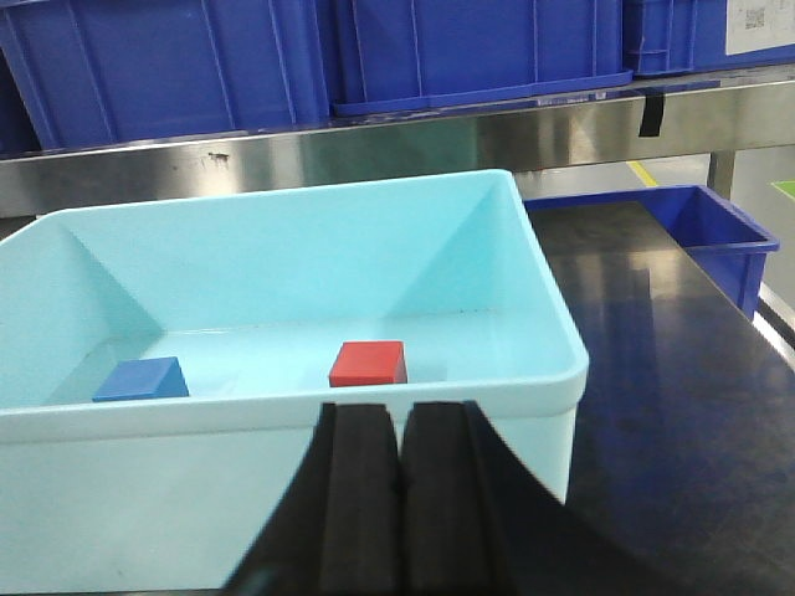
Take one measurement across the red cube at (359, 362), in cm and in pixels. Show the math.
True span ≈ 3.8 cm
Opposite edges: (334, 364), (404, 361)
Span in the image = √((404 - 334)² + (364 - 361)²) = 70 px
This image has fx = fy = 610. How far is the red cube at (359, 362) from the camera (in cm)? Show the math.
Distance = focal length × true span / span in the image = 610 × 3.8 / 70 = 33.1 cm
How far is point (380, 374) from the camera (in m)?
0.313
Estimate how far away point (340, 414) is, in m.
0.107
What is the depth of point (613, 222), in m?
0.553
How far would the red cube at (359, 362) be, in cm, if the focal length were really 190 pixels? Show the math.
Distance = focal length × true span / span in the image = 190 × 3.8 / 70 = 10.3 cm
